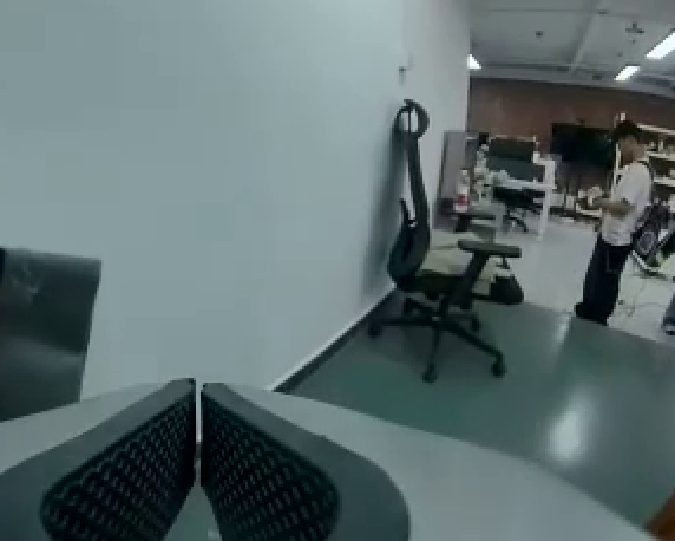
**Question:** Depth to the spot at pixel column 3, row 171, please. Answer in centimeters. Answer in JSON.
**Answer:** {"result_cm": 35.3}

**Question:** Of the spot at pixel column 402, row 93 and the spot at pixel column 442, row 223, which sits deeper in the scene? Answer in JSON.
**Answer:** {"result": "spot at pixel column 442, row 223"}

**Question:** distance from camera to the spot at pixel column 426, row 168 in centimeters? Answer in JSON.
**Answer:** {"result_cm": 222.2}

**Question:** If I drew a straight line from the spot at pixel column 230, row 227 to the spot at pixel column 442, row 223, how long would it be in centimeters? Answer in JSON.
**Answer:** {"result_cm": 219.1}

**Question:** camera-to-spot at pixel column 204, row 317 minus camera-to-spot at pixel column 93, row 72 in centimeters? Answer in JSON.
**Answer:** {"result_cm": 44.0}

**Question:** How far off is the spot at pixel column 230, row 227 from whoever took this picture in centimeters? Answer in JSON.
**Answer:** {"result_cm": 84.5}

